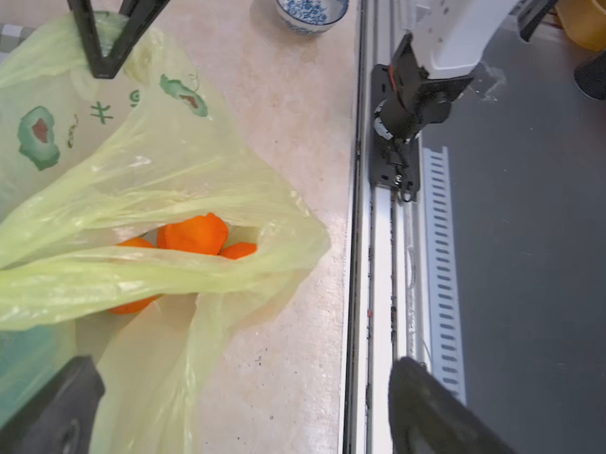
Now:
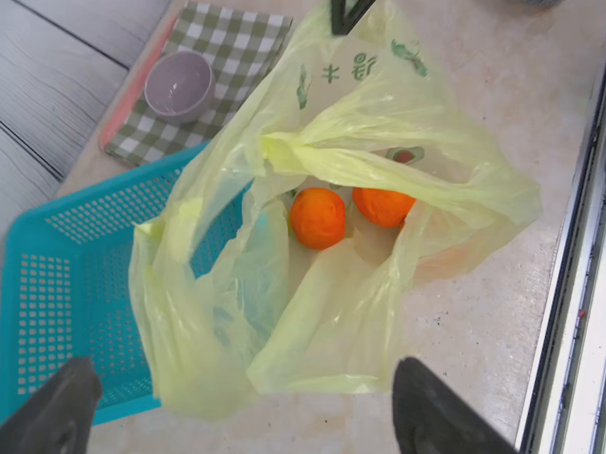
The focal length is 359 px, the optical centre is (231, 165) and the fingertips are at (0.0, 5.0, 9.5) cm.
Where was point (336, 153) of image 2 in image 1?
[61, 264]
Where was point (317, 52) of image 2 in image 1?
[71, 88]
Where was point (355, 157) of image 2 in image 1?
[97, 261]
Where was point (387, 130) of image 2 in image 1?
[146, 208]
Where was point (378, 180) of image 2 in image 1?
[133, 290]
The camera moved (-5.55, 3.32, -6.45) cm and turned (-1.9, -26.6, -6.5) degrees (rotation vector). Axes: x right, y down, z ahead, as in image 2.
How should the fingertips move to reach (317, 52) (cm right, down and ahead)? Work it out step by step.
In image 1: (71, 88)
Lens distortion: small
Corrected for the turn = (71, 88) rotated by (1.9, 26.6, 6.5) degrees = (256, 75)
Disparity in x = 256 − 317 = -61 px
Pixels from centre = 256 − 231 = 25 px
Depth = (focal length × move right − pixels from centre × move ahead) ÷ disparity = (359 × (-5.55) − 25 × (-6.45)) ÷ (-61) = (-1992.45 − (-161.25)) ÷ (-61) = -1831.2 ÷ (-61) = 30.0 cm
Right of the camera ≈ 7.1 cm
Down from the camera ≈ -8.9 cm
From the fingertips = (right, down, depth) − fingertips = (7.1, -8.9, 30.0) − (0.0, 5.0, 9.5) = (7.1, -13.9, 20.5) cm
Is that point where the fingertips would close? no
